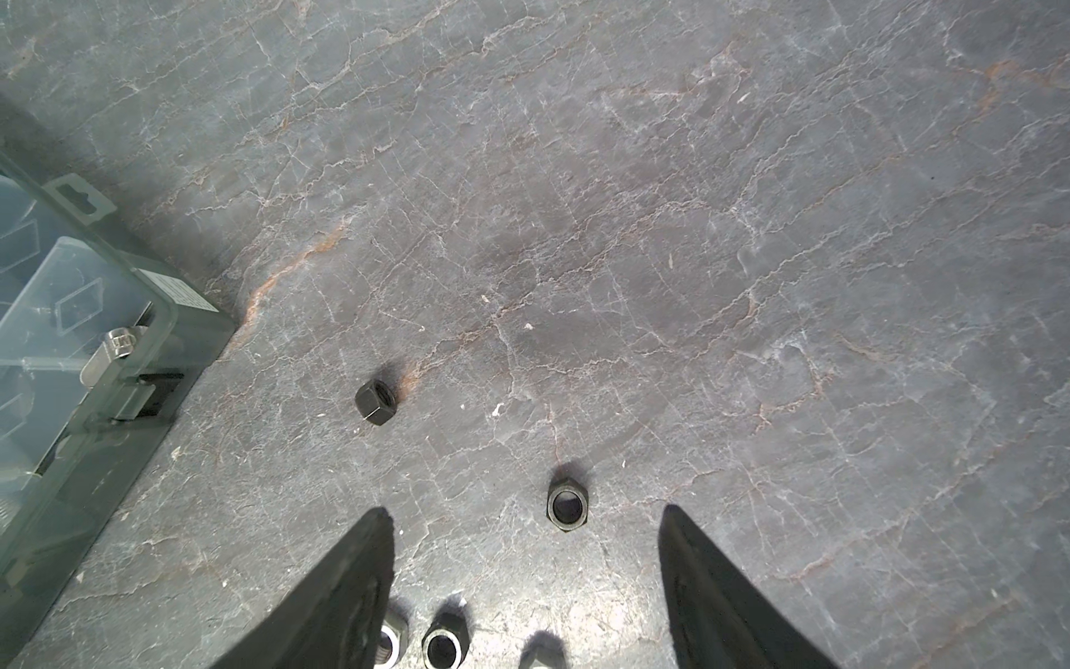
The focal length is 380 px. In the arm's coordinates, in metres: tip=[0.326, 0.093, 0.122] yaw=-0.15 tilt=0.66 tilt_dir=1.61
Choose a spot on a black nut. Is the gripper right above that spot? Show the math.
Black nut: pixel (377, 405)
Spot straight below the gripper: (551, 459)
Offset right in the image ≈ -0.090 m
Offset up in the image ≈ 0.027 m
Image right, in the arm's axes = (cos(yaw), sin(yaw)) = (cos(-0.15), sin(-0.15)) = (0.989, -0.149)
Image up, in the arm's axes = (-sin(yaw), cos(yaw)) = (0.149, 0.989)
Move = offset right × image right + offset up × image up = -0.090 × (0.989, -0.149) + 0.027 × (0.149, 0.989) = (-0.085, 0.040) m
Goal = tip + move = (0.326, 0.093) + (-0.085, 0.040) = (0.241, 0.133) m
Length of the move = √((-0.085)² + 0.040²) = 0.094 m
Lined up (within 0.02 m)? 0.094 ≥ 0.02, so no
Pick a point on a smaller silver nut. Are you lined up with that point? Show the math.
Smaller silver nut: pixel (395, 628)
Spot straight below the gripper: (551, 459)
Offset right in the image ≈ -0.080 m
Offset up in the image ≈ -0.078 m
Image right, in the arm's axes = (cos(yaw), sin(yaw)) = (cos(-0.15), sin(-0.15)) = (0.989, -0.149)
Image up, in the arm's axes = (-sin(yaw), cos(yaw)) = (0.149, 0.989)
Move = offset right × image right + offset up × image up = -0.080 × (0.989, -0.149) + (-0.078) × (0.149, 0.989) = (-0.091, -0.065) m
Goal = tip + move = (0.326, 0.093) + (-0.091, -0.065) = (0.235, 0.028) m
Length of the move = √((-0.091)² + (-0.065)²) = 0.112 m
Lined up (within 0.02 m)? 0.112 ≥ 0.02, so no
